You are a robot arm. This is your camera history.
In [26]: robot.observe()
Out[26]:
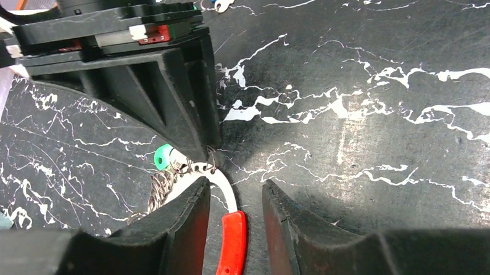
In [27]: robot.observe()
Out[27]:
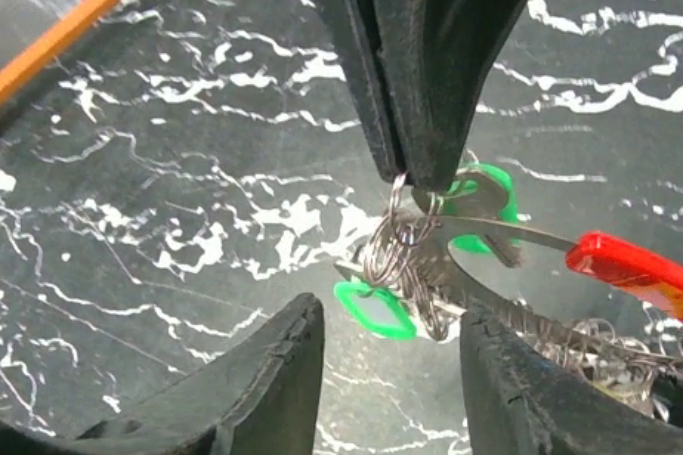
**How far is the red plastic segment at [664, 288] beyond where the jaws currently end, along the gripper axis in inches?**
I'd say 0.3 inches.

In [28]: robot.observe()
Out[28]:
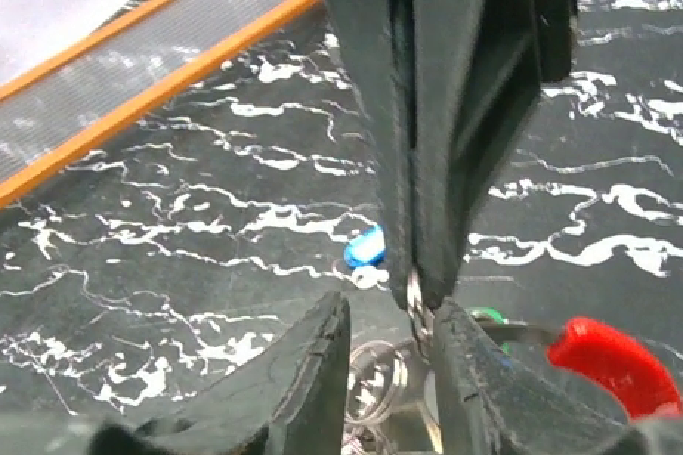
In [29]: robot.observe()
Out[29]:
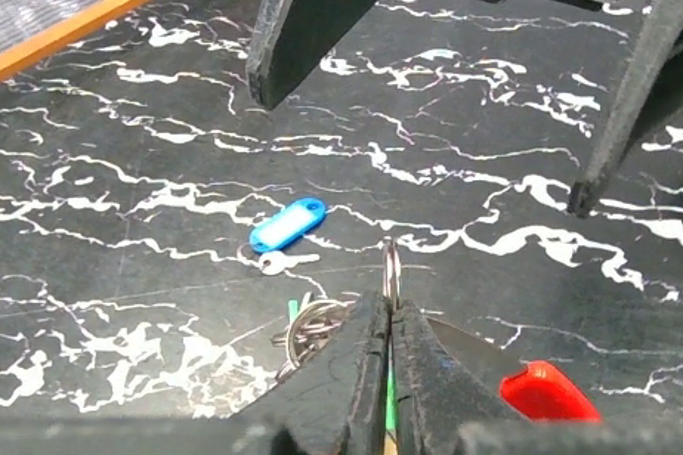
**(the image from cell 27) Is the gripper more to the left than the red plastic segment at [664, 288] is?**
Yes.

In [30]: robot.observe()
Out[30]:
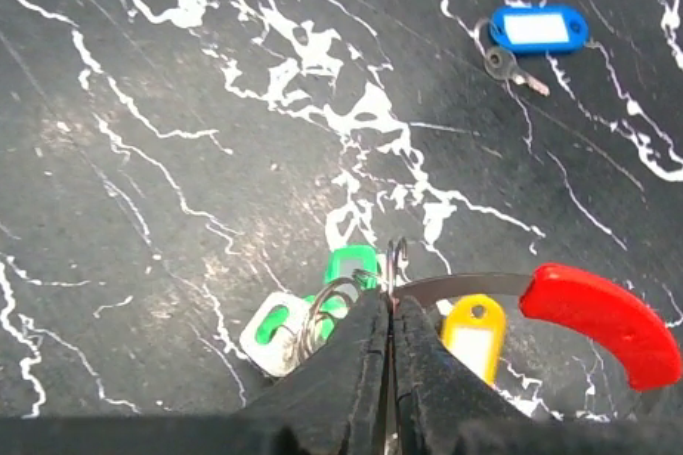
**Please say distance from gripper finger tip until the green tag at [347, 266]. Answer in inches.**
Estimated at 3.7 inches.

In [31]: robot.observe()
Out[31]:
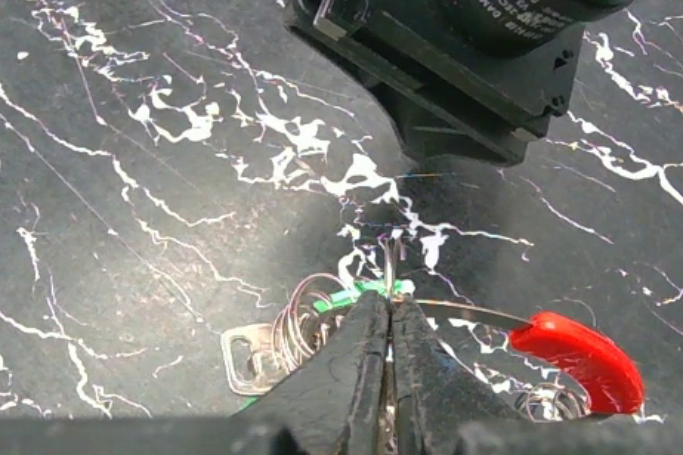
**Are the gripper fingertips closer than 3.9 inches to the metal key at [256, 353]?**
No.

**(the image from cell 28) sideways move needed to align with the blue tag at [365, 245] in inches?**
It's 0.7 inches left.

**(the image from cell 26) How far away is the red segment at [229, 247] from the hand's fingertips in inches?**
2.4 inches away.

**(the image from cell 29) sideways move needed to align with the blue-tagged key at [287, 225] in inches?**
Estimate: 2.4 inches left.

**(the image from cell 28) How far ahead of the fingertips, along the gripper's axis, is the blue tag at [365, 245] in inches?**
6.2 inches ahead.

